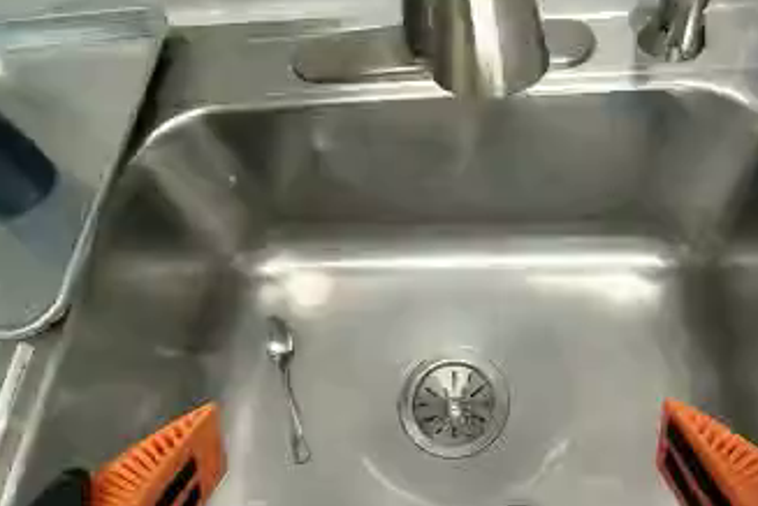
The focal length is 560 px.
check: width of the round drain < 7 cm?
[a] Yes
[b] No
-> b
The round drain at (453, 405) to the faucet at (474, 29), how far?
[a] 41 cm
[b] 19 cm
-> a
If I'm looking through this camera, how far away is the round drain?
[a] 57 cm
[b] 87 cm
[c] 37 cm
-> a
